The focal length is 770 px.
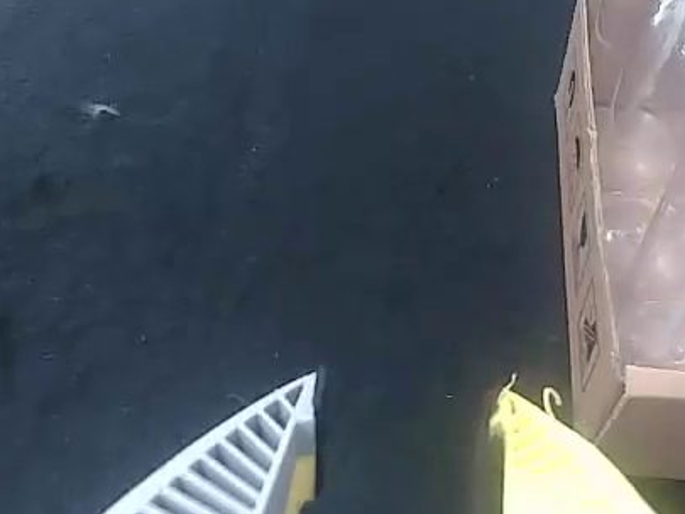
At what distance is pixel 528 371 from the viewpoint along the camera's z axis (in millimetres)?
229

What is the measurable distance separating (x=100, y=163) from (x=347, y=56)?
104 millimetres

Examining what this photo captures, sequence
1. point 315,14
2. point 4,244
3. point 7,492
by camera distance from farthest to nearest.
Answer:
point 315,14, point 4,244, point 7,492

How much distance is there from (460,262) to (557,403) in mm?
56

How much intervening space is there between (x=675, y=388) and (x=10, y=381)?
18.5cm

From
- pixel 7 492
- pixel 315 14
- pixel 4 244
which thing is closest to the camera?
pixel 7 492

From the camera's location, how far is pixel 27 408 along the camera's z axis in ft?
0.757

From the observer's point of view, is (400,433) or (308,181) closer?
(400,433)

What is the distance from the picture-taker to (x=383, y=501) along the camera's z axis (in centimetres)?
21.0

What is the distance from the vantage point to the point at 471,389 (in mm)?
227

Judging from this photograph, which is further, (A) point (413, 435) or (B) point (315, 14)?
(B) point (315, 14)

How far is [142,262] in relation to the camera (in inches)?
10.15

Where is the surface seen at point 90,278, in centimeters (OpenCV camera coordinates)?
(-8.1, 0.7, 25.6)

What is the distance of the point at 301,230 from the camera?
0.263 m

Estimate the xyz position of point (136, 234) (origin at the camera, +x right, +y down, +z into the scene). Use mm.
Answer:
(-69, -8, 265)

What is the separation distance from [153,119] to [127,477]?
0.138 meters

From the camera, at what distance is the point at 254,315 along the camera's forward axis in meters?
0.245

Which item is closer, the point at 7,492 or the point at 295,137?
the point at 7,492

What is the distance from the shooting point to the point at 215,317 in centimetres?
24.5

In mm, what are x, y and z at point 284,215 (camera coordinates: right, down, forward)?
(-20, -14, 266)

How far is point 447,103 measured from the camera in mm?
294

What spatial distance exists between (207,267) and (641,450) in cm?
14.4

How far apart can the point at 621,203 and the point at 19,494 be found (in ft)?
0.659
